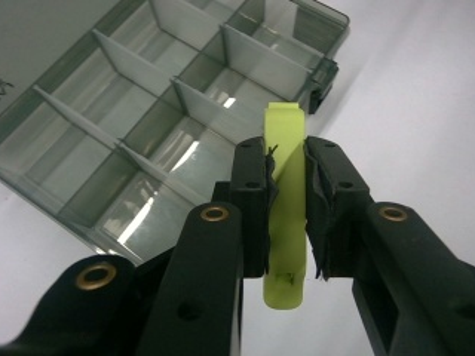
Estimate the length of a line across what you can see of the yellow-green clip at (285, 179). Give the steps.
Physical span ≈ 6.3 cm
Endpoints: (284, 309), (286, 103)
Span in the image = sqrt((286 - 284)^2 + (309 - 103)^2) = 206 px
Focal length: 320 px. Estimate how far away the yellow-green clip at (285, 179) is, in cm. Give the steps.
Distance = focal length * physical span / span in the image = 320 * 6.3 / 206 = 9.8 cm
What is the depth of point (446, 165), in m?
0.221
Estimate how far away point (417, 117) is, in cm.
23.2
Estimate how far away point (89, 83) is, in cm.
22.8
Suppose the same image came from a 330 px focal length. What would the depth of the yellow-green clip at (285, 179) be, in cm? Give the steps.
Distance = focal length * physical span / span in the image = 330 * 6.3 / 206 = 10.1 cm
